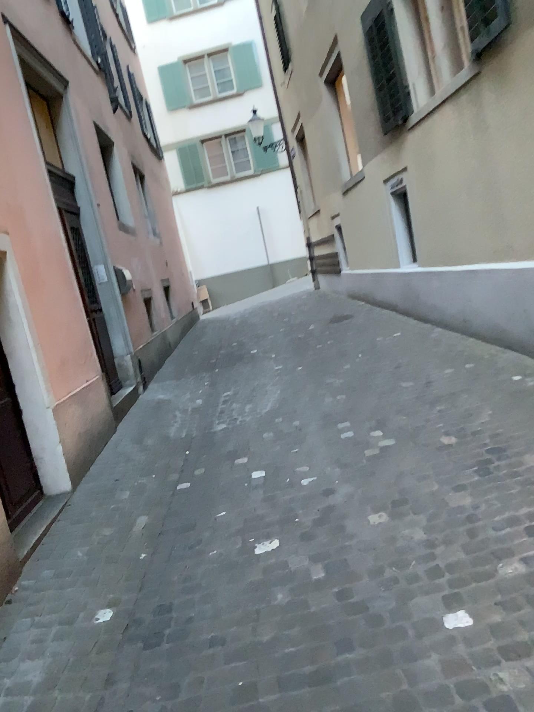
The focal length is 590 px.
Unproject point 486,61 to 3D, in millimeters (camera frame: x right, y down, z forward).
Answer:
(1729, -2245, 4621)

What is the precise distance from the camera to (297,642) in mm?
2141

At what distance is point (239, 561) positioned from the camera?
2.77 m

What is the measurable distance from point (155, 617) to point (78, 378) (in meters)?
2.49

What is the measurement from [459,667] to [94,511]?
243 centimetres

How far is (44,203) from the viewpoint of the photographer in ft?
15.2

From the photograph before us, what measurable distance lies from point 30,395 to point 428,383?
2954 millimetres

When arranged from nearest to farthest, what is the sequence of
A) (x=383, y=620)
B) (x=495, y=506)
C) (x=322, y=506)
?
(x=383, y=620)
(x=495, y=506)
(x=322, y=506)

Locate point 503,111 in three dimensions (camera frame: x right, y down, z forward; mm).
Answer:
(1824, -1819, 4535)

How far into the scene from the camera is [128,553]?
3.06 meters

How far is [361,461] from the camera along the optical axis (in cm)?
355

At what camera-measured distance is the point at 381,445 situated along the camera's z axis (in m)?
3.73

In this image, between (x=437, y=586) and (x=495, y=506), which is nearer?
(x=437, y=586)

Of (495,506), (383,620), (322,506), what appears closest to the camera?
(383,620)

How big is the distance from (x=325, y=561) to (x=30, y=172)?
11.4 feet

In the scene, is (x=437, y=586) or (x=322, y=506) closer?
(x=437, y=586)

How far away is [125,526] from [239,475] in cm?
79

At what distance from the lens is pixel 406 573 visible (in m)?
2.38

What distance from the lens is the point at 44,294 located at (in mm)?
4266

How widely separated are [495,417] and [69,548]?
2.64 m

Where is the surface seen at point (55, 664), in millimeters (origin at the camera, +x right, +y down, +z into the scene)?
(-810, 1221, 2279)

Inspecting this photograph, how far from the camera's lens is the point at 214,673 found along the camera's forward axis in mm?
2090
